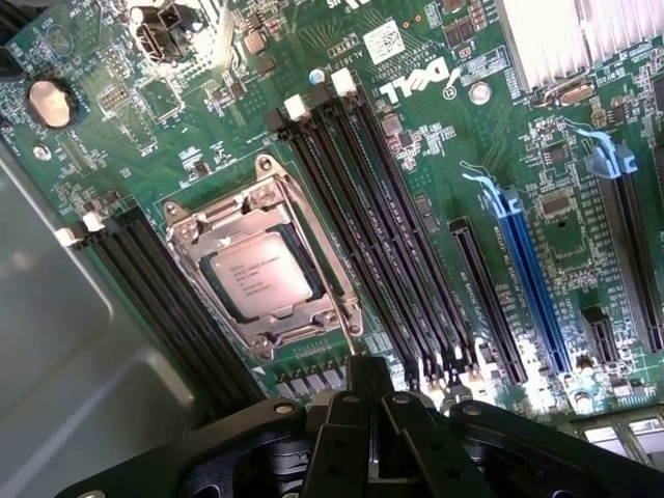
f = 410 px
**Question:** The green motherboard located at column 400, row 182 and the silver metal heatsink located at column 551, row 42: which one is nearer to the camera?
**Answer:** the silver metal heatsink

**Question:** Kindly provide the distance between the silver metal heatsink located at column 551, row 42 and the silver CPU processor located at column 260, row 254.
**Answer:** 5.6 in

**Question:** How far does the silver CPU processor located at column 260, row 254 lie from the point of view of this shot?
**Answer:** 7.6 in

